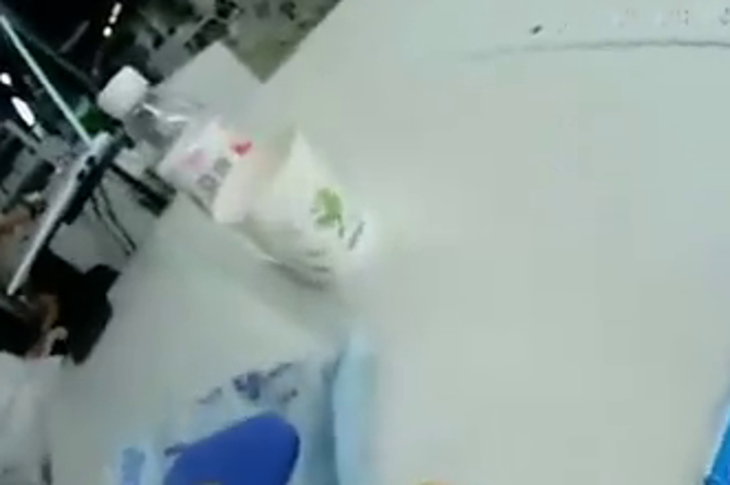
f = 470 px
**Question:** I'd like the real length of the paper cup at <278, 195>, please.
A: 9.8 cm
B: 15.8 cm
**Answer:** A: 9.8 cm

**Question:** Before I pick it up, is the paper cup at <278, 195> wider than 10 cm?
A: Yes
B: No
**Answer:** B: No

**Question:** how far away is the paper cup at <278, 195> from the camera in this shot
A: 23.5 cm
B: 5.3 cm
C: 11.1 cm
D: 49.7 cm
**Answer:** A: 23.5 cm

